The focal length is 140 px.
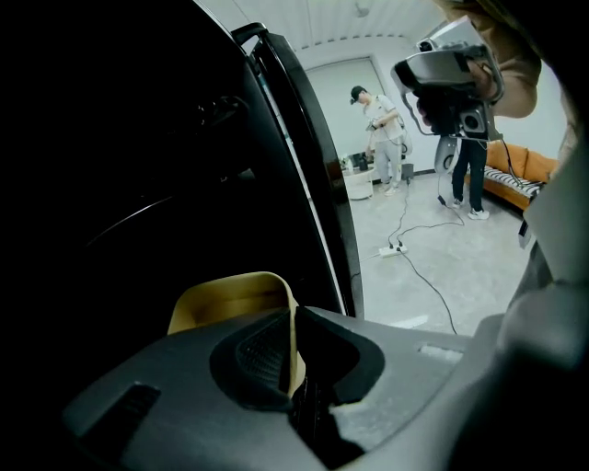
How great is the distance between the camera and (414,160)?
2189 mm

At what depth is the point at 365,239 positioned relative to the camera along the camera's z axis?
4.285 feet

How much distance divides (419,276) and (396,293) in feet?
0.742

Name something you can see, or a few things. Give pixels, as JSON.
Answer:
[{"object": "orange sofa", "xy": [520, 175]}, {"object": "open fridge door", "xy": [309, 175]}]

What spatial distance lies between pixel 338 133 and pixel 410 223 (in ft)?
7.279

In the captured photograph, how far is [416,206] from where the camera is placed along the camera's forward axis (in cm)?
144.7

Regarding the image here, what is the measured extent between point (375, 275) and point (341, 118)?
2.864 m

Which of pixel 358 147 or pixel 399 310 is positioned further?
pixel 358 147

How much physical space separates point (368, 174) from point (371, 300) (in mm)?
1953

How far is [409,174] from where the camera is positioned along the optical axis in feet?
7.341

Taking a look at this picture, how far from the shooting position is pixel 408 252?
0.958m

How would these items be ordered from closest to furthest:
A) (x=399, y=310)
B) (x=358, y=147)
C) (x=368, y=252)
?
1. (x=399, y=310)
2. (x=368, y=252)
3. (x=358, y=147)

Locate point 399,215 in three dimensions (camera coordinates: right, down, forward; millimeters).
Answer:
(1244, -232, 1431)

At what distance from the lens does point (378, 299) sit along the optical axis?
76.4 centimetres

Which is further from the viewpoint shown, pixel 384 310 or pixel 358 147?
pixel 358 147

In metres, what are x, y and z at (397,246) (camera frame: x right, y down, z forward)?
(0.863, 0.102, 1.032)

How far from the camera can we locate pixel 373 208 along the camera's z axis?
5.896 feet

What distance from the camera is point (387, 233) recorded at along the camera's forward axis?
4.128 ft
